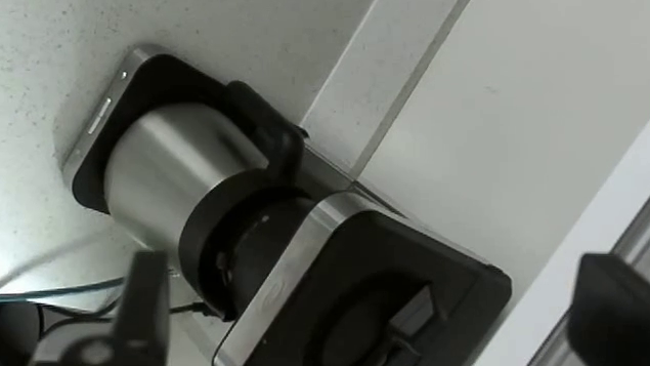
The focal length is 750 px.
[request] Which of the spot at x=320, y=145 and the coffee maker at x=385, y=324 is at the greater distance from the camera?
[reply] The spot at x=320, y=145
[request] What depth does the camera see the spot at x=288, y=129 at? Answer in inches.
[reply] 25.9 in
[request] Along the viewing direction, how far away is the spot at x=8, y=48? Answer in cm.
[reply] 64.8 cm
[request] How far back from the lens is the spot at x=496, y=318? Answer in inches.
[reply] 27.7 in
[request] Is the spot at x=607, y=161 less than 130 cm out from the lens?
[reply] Yep
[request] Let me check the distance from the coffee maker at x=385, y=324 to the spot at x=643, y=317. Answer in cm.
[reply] 47.0 cm
